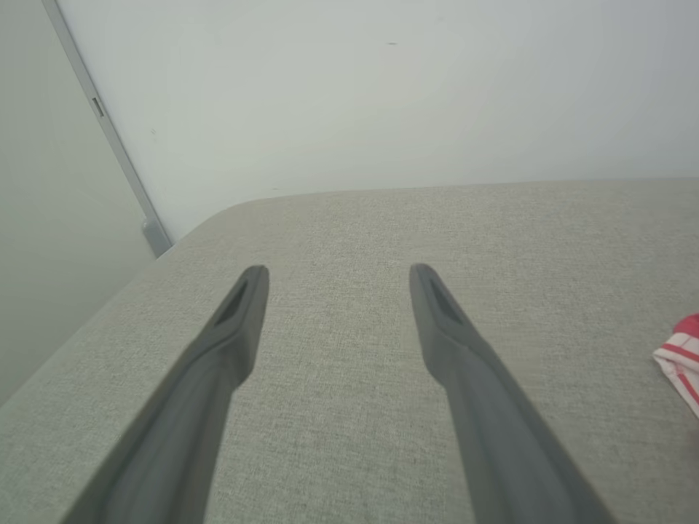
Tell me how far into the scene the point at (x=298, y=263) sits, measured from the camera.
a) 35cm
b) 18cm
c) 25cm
a
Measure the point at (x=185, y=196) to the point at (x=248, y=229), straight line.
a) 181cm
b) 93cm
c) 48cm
c
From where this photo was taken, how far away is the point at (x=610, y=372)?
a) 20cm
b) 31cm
a
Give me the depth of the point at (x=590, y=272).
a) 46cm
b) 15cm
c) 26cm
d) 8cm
c
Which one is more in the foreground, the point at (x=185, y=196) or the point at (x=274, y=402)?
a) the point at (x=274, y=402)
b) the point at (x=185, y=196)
a
